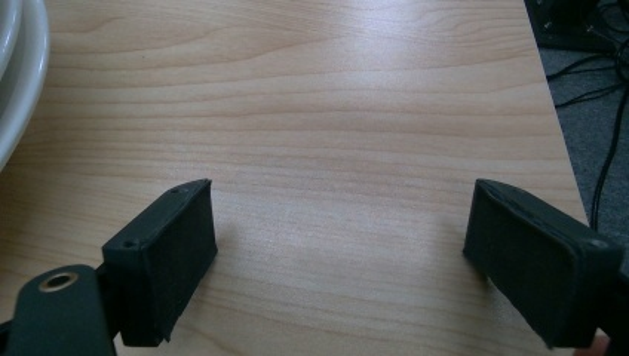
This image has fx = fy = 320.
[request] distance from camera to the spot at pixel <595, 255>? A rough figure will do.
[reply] Around 6 cm.
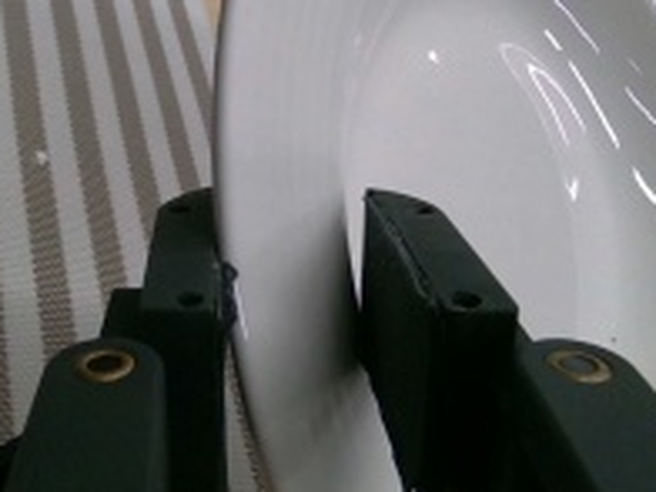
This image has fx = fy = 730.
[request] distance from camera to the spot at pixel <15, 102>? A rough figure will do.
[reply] Around 24 cm.
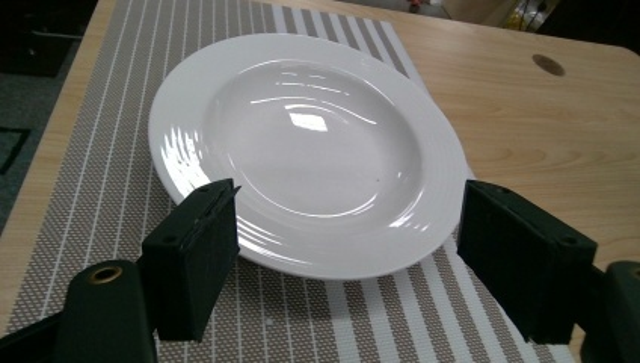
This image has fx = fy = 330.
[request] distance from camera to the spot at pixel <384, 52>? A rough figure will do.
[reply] Around 37 cm.
